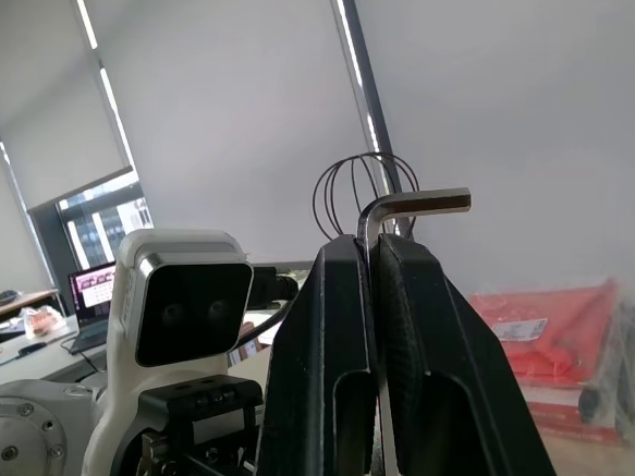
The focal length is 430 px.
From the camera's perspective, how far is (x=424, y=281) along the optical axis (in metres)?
0.073

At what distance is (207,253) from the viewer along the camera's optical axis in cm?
15.2

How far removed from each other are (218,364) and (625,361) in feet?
1.285

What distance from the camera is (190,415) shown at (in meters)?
0.145

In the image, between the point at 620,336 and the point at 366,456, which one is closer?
the point at 366,456

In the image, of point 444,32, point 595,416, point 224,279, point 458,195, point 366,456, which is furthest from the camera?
point 444,32

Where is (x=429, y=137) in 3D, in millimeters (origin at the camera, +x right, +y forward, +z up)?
(216, 828, 193)

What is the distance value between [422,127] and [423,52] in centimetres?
13.8

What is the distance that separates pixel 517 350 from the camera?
41.0 cm

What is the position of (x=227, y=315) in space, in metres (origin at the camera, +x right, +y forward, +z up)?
(-0.034, 0.162, -0.029)

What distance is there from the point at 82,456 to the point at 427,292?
18.8 cm

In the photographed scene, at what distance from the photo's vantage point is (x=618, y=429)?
340 millimetres

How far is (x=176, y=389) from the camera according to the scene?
15.5 cm

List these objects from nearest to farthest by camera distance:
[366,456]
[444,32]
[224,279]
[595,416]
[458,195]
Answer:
[366,456] < [458,195] < [224,279] < [595,416] < [444,32]

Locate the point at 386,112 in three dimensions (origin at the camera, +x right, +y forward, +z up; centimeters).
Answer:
(14.2, 88.6, 25.9)

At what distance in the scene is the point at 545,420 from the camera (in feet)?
1.161

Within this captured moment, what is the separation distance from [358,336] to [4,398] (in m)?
0.190

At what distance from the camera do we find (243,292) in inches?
6.39

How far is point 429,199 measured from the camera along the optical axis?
0.102 metres

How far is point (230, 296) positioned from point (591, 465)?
12.40 inches

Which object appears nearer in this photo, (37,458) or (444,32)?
(37,458)

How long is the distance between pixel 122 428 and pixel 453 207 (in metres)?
0.138

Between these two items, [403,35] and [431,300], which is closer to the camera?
[431,300]
